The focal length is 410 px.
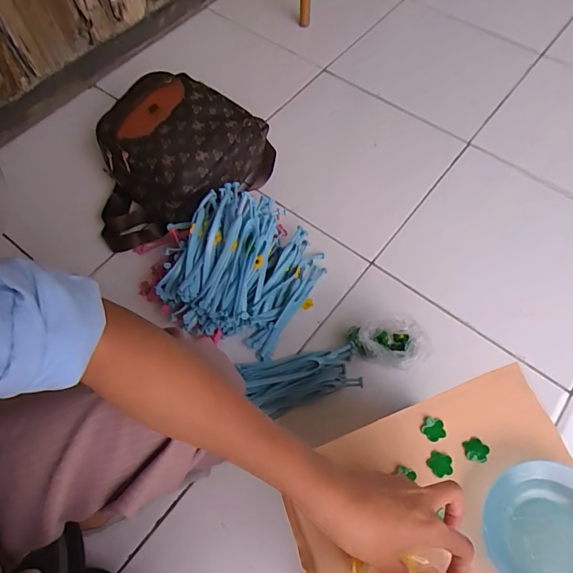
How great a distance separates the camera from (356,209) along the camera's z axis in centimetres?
103.2

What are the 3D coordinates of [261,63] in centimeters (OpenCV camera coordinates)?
(-6.4, -55.0, 105.7)

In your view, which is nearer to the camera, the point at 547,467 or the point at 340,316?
the point at 547,467

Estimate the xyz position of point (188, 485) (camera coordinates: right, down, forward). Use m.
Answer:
(-0.144, 0.294, 0.586)

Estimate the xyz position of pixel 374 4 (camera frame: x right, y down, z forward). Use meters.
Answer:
(0.229, -0.734, 1.133)

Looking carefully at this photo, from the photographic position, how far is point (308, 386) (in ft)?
2.146

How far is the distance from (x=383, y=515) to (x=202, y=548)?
0.395m

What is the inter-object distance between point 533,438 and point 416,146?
713 mm

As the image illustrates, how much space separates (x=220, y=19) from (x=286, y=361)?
0.877 metres

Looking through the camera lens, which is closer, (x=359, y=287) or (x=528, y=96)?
(x=359, y=287)

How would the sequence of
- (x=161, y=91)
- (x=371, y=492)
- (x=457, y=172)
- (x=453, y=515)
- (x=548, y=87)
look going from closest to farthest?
1. (x=371, y=492)
2. (x=453, y=515)
3. (x=161, y=91)
4. (x=457, y=172)
5. (x=548, y=87)

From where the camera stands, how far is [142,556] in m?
0.549

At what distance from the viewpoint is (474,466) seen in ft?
1.324

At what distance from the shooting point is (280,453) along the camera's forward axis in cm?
27.5

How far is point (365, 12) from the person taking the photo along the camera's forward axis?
1120 millimetres

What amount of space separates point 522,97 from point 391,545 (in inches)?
45.18

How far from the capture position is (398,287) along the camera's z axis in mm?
784

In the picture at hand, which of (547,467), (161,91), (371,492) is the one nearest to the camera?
(371,492)

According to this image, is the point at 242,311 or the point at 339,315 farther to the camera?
the point at 339,315

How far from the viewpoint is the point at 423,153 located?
3.126 feet

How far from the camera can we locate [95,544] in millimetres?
545

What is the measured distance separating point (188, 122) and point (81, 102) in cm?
37.9

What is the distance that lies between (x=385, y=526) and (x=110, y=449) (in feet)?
0.717
